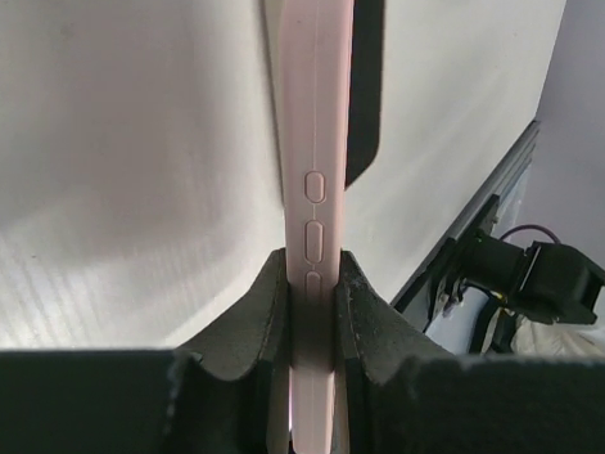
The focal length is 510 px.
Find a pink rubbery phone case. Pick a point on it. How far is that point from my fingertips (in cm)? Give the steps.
Where the fingertips would meet: pixel (313, 260), depth ≈ 14.9 cm
Pink rubbery phone case: pixel (314, 77), depth ≈ 8.7 cm
Ahead = object depth − fingertip depth = 8.7 − 14.9 = -6.2 cm
Right of the fingertips ≈ 0.1 cm
Down from the fingertips ≈ -3.9 cm
Straight-line distance = √(ahead² + right² + down²) = √((-6.2)² + 0.1² + (-3.9)²) = 7.3 cm
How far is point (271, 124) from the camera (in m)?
0.214
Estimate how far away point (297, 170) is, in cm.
9.6
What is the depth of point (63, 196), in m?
0.145
